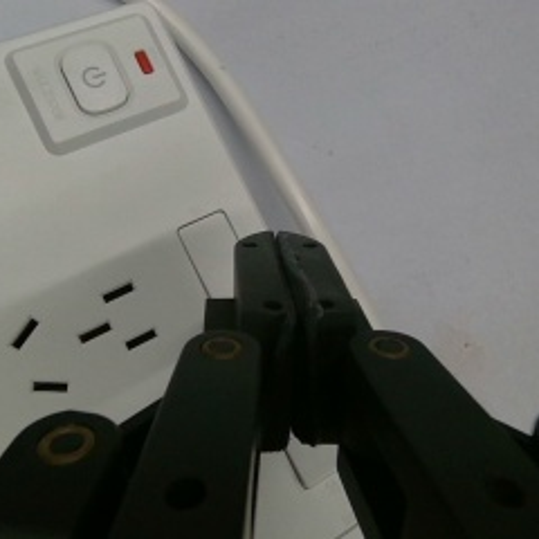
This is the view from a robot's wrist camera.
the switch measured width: 0.5 in
